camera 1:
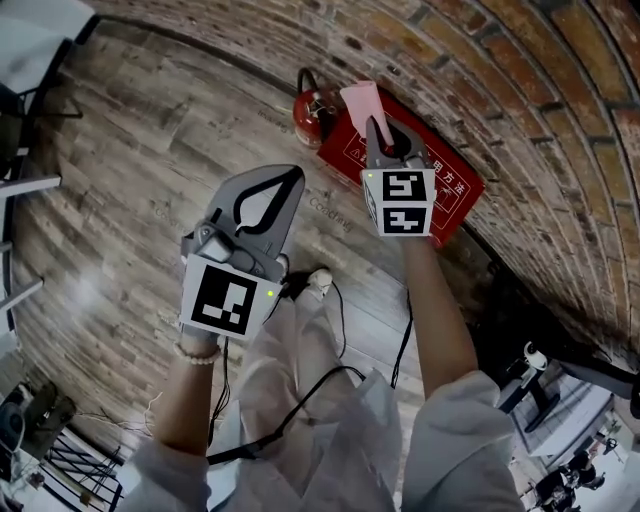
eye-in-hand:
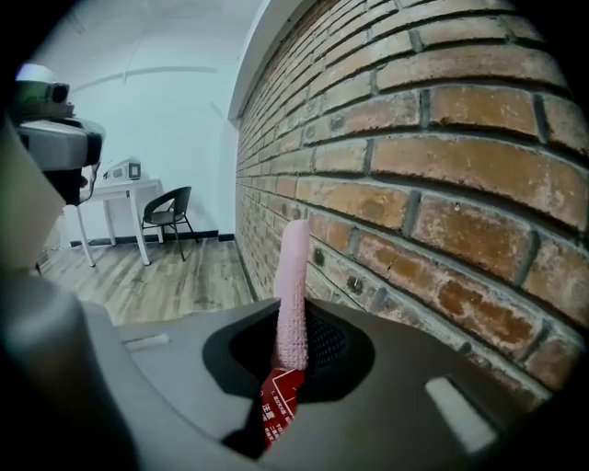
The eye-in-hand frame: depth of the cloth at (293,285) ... 4 inches
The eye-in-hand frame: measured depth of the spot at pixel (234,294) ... 34 inches
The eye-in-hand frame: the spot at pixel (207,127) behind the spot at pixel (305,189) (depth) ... 36 inches
